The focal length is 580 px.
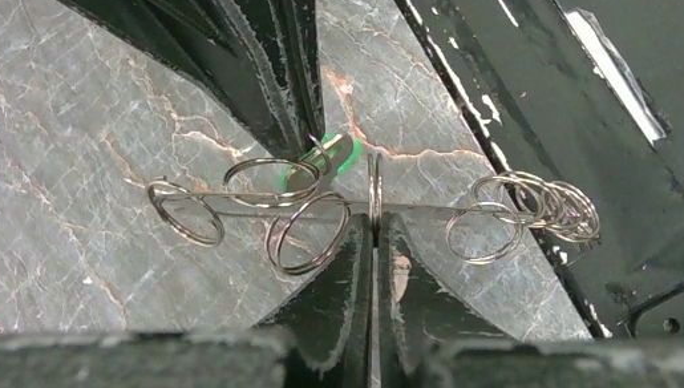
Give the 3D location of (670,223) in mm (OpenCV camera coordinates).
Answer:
(140, 13, 235)

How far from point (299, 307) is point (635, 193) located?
20.1cm

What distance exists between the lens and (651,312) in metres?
0.229

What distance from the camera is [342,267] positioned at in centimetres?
10.9

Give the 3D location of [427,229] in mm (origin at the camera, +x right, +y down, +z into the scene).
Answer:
(40, 16, 267)

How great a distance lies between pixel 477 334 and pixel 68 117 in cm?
31.3

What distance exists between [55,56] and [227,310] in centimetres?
18.1

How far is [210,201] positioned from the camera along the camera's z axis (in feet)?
0.985

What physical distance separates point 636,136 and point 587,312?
80 millimetres

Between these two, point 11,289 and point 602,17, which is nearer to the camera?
point 602,17

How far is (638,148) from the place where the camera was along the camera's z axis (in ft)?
0.791

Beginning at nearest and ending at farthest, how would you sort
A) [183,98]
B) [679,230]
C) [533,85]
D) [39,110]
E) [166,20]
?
[166,20]
[679,230]
[533,85]
[183,98]
[39,110]

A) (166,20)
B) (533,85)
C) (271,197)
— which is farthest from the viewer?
(271,197)

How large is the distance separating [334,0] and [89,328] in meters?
0.212

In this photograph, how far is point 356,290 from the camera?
98mm

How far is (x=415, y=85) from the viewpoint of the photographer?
276mm

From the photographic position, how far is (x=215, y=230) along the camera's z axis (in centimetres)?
29.7

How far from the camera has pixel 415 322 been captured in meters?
0.084

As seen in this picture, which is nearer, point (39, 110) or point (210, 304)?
point (210, 304)

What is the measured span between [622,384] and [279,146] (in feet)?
0.397

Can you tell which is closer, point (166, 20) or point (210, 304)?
point (166, 20)

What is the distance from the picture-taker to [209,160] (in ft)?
0.993

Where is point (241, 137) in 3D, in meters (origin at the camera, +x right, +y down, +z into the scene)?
(-0.052, -0.029, 0.299)
